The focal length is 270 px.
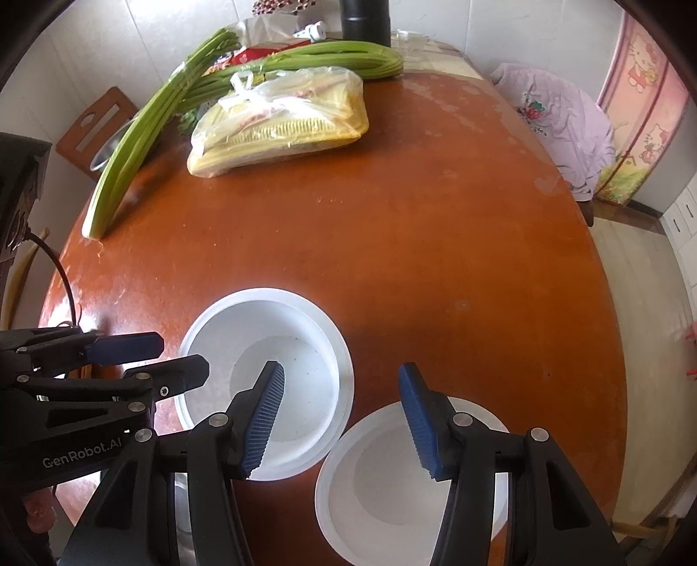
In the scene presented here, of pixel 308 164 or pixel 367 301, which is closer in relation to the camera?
pixel 367 301

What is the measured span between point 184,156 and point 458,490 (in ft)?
1.529

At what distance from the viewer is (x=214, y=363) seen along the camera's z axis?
163 millimetres

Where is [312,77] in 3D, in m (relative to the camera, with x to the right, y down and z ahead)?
(-0.041, -0.286, 0.261)

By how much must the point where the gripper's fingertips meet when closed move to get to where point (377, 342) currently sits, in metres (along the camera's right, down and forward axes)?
(0.023, -0.005, 0.059)

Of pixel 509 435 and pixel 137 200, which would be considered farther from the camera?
pixel 137 200

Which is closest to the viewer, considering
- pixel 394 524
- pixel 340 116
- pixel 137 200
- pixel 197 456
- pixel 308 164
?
pixel 197 456

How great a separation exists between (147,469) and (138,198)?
0.404 m

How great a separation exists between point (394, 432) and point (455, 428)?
65 millimetres

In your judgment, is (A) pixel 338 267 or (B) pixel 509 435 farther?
(A) pixel 338 267

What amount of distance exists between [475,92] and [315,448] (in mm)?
551

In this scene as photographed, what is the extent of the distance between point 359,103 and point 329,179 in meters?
0.117

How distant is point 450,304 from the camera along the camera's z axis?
194 millimetres

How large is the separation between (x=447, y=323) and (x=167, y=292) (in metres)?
0.253

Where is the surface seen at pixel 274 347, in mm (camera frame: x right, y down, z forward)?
(-50, 35, 185)

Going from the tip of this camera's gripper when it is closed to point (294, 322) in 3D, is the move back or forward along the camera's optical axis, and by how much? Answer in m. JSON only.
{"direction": "forward", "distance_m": 0.032}

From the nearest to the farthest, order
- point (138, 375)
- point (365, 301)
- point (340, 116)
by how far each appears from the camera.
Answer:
1. point (138, 375)
2. point (365, 301)
3. point (340, 116)

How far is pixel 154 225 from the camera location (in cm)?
26.3

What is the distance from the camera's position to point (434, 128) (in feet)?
0.933

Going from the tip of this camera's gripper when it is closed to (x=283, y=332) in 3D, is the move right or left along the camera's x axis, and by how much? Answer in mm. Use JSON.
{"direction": "left", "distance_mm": 43}

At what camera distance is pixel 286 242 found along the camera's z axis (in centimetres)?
22.9

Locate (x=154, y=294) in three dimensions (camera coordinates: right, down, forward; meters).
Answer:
(-0.191, -0.003, 0.224)

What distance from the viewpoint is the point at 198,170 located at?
0.246 m

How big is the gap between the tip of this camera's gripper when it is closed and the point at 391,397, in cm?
6.2

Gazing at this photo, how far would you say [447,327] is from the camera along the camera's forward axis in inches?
7.39

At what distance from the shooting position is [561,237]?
209 mm

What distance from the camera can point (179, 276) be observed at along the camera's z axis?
228mm
